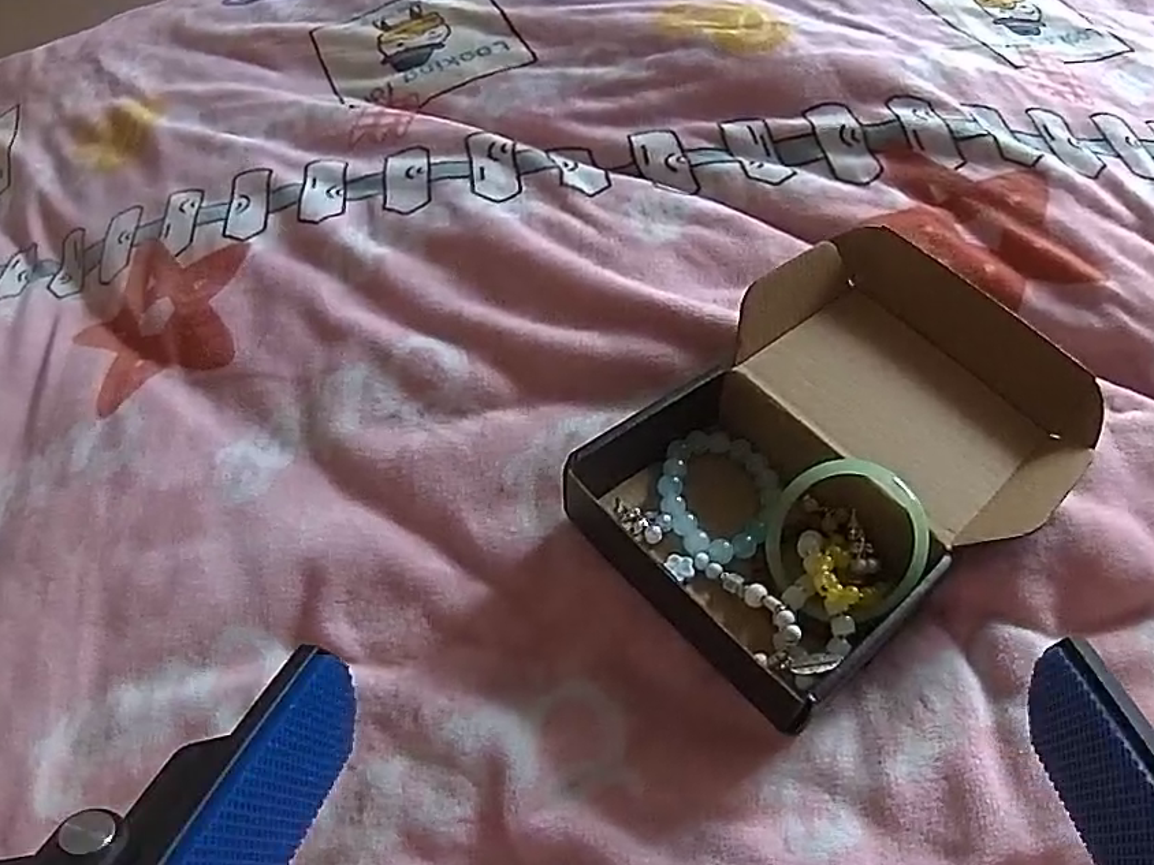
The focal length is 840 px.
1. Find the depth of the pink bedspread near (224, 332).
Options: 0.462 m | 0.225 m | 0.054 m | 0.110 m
0.462 m
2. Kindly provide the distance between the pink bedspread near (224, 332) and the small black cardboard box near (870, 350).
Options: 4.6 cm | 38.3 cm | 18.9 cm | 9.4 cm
38.3 cm
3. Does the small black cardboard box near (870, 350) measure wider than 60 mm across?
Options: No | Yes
Yes
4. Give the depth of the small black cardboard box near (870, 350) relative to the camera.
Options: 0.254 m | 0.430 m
0.430 m
